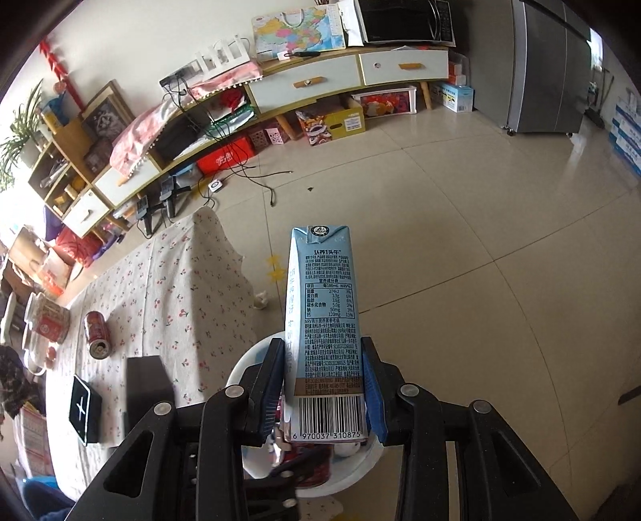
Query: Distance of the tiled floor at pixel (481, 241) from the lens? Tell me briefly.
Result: 23.7 inches or so.
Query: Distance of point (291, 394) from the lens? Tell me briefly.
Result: 3.7 inches or so.
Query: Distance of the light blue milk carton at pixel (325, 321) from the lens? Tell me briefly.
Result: 4.3 inches or so.
